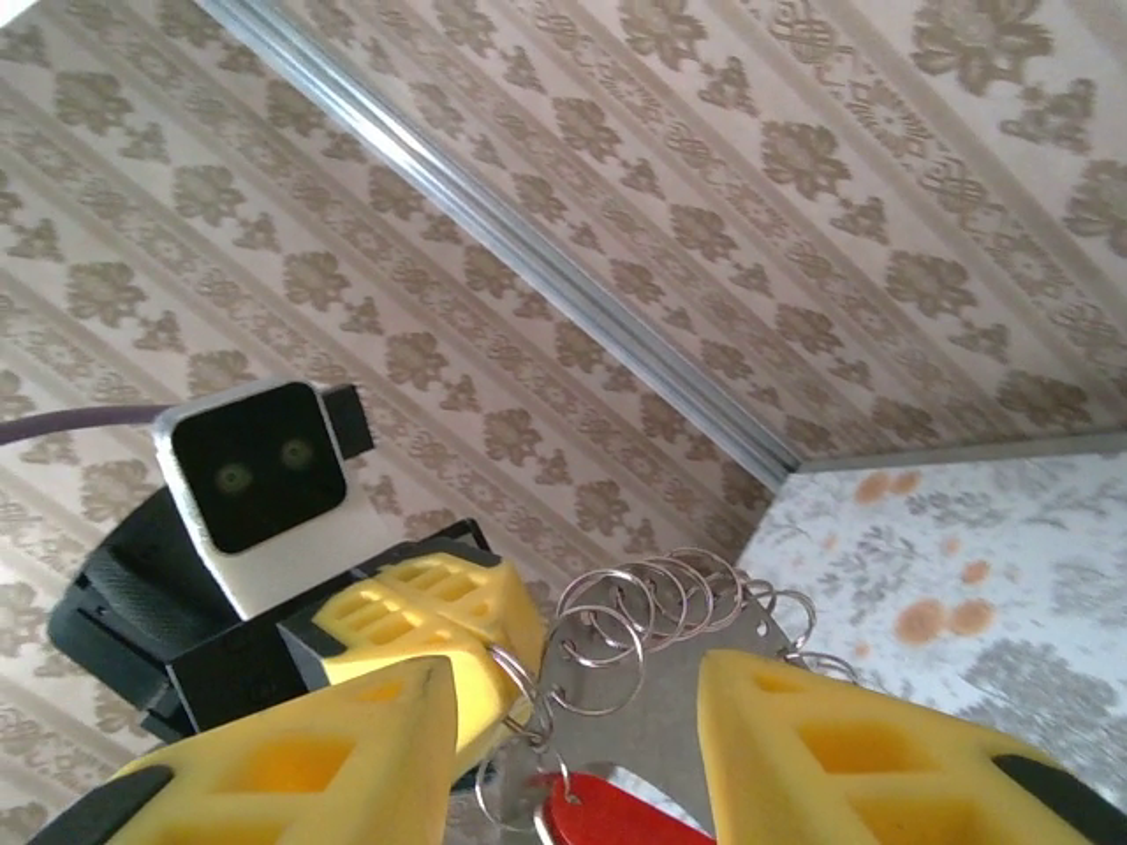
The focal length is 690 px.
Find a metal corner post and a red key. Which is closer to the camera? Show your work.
Metal corner post: at (455, 201), depth ≈ 77.5 cm
Red key: at (601, 814), depth ≈ 13.1 cm
Compare the depths: 13.1 < 77.5
Answer: red key
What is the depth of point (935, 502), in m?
0.59
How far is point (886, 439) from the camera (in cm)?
71.3
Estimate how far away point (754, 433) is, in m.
0.85
